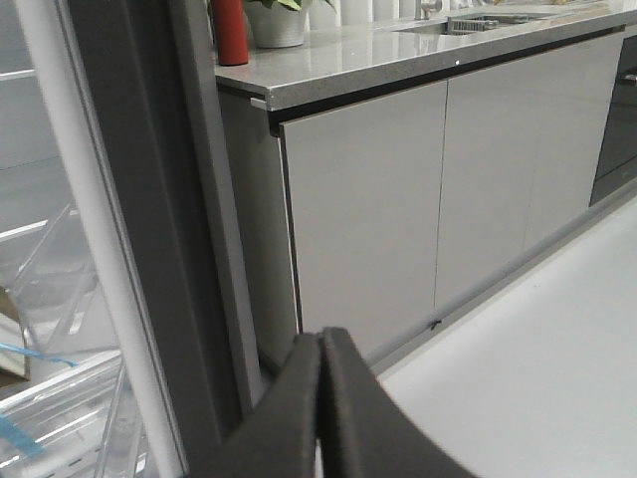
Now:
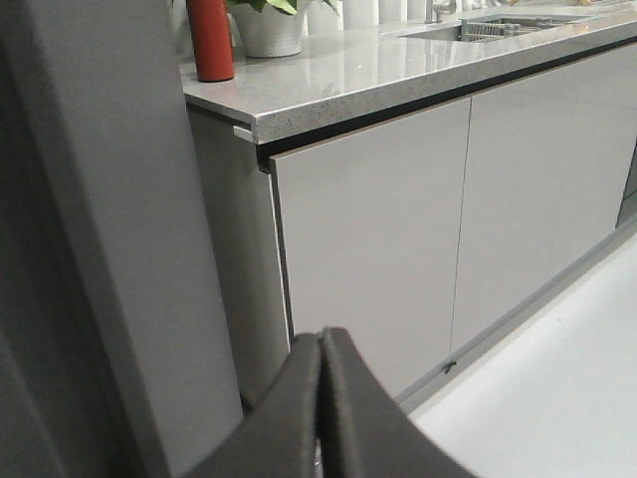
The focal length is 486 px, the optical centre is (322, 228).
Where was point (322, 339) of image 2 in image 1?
on the gripper
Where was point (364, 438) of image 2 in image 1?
on the gripper
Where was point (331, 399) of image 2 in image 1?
on the gripper
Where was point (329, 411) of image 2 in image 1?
on the gripper
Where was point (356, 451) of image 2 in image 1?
on the gripper
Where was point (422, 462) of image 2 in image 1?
on the gripper
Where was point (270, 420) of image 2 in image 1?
on the gripper
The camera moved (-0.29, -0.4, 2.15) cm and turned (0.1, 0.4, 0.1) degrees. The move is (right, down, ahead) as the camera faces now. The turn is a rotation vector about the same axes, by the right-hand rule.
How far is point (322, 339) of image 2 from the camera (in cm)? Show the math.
In image 1: it moves with the camera, so can't triangulate
Depth by eye ~ 10.7 cm
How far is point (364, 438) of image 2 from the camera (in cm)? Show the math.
In image 1: it moves with the camera, so can't triangulate
Depth by eye ~ 7.1 cm
